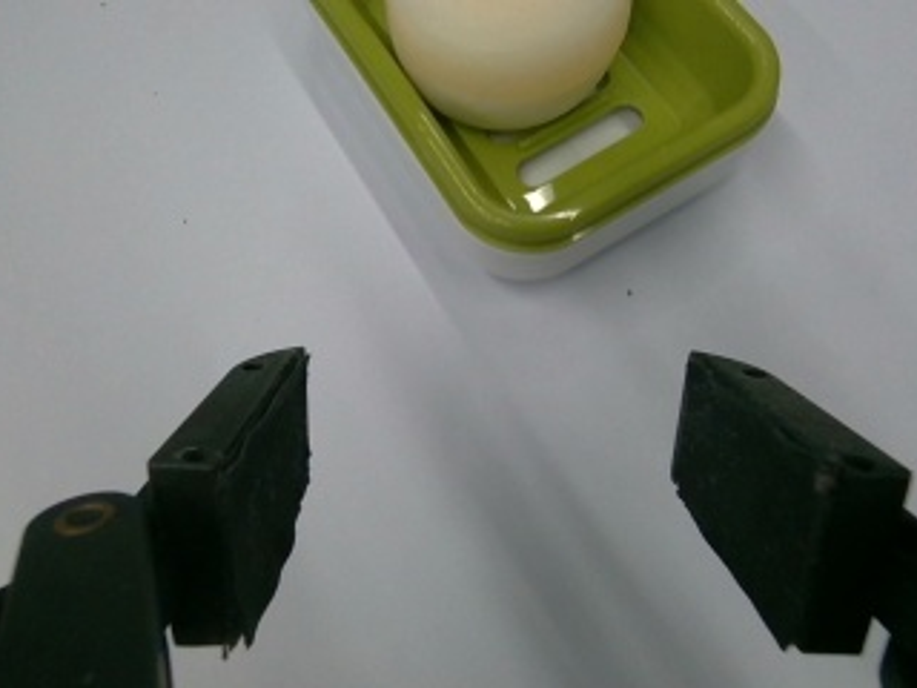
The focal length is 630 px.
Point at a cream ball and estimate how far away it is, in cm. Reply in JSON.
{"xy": [505, 61], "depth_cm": 15.6}
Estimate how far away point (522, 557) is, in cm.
16.0
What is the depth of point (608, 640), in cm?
15.3
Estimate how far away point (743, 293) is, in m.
0.17
